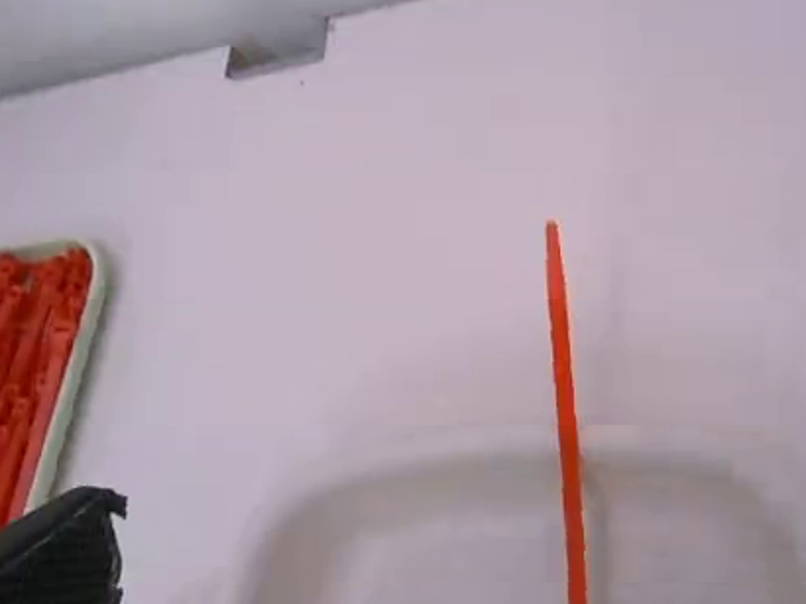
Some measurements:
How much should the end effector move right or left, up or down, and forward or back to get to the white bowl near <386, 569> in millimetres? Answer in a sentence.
In gripper coordinates, the offset from the fingertips to the white bowl near <386, 569> is 37 mm left, 158 mm down and 132 mm forward.
